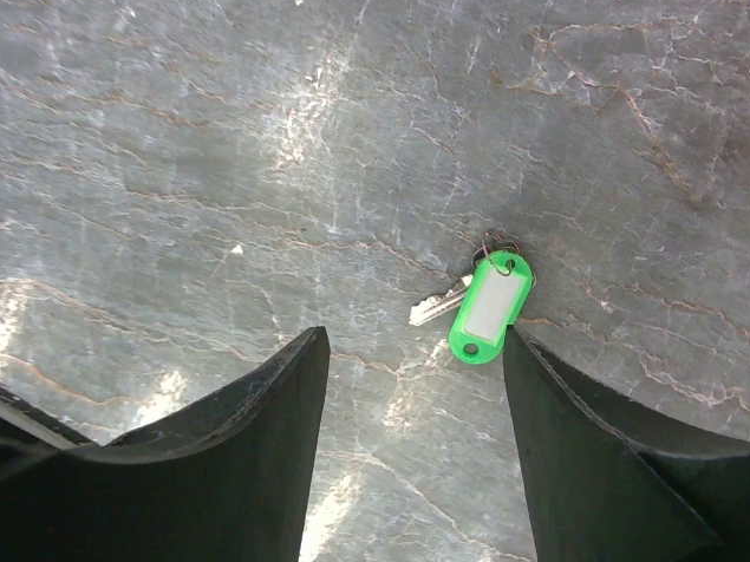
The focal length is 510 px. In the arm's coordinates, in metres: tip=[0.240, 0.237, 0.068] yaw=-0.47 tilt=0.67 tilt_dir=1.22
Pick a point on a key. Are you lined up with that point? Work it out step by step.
Key: at (436, 305)
Where the gripper would land if lowered straight down: (429, 292)
Offset right in the picture ≈ 0.002 m
Offset up in the picture ≈ -0.004 m
Picture right, in the arm's axes = (cos(yaw), sin(yaw)) = (cos(-0.47), sin(-0.47)) = (0.892, -0.453)
Picture up, in the arm's axes = (-sin(yaw), cos(yaw)) = (0.453, 0.892)
Move = offset right · picture right + offset up · picture up = 0.002 · (0.892, -0.453) + (-0.004) · (0.453, 0.892) = (0.000, -0.004) m
Goal = tip + move = (0.240, 0.237) + (0.000, -0.004) = (0.240, 0.233) m
Length of the move = √(0.000² + (-0.004)²) = 0.004 m
Lined up (within 0.02 m)? 0.004 < 0.02, so yes
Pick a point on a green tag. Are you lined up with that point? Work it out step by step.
Green tag: at (502, 285)
Where the gripper would land if lowered straight down: (429, 292)
Offset right in the picture ≈ 0.028 m
Offset up in the picture ≈ 0.004 m
Picture right, in the arm's axes = (cos(yaw), sin(yaw)) = (cos(-0.47), sin(-0.47)) = (0.892, -0.453)
Picture up, in the arm's axes = (-sin(yaw), cos(yaw)) = (0.453, 0.892)
Move = offset right · picture right + offset up · picture up = 0.028 · (0.892, -0.453) + 0.004 · (0.453, 0.892) = (0.027, -0.009) m
Goal = tip + move = (0.240, 0.237) + (0.027, -0.009) = (0.267, 0.228) m
Length of the move = √(0.027² + (-0.009)²) = 0.028 m
Lined up (within 0.02 m)? 0.028 ≥ 0.02, so no
